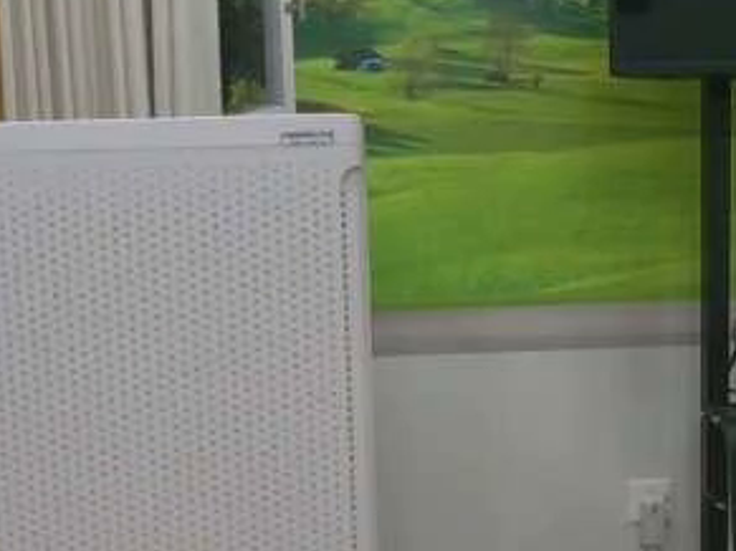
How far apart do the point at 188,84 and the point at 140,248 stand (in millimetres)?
464

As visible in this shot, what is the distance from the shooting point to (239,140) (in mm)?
1357

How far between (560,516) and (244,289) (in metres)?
0.857

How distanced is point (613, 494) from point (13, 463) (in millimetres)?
1084

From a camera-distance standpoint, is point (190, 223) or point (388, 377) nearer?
point (190, 223)

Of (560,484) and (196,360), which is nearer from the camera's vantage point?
(196,360)

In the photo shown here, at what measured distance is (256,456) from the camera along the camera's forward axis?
4.457 ft

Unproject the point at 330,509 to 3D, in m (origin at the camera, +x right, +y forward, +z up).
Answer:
(-0.052, 1.355, -0.324)

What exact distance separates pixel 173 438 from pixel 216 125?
16.76 inches

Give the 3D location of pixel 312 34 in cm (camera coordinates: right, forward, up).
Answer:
(-9.8, 187.7, 43.4)

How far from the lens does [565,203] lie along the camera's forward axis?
185.8cm

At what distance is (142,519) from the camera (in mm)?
1365

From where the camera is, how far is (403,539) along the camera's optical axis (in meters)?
1.869

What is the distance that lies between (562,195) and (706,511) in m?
0.634

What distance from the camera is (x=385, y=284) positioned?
6.145 feet

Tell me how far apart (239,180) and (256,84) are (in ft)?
1.867

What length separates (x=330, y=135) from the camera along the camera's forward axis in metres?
1.354

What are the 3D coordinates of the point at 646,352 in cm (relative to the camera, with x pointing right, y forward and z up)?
(52.6, 185.3, -14.7)

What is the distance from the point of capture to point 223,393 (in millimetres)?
1360

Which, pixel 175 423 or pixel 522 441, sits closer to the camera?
pixel 175 423

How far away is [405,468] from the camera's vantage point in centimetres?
187.4
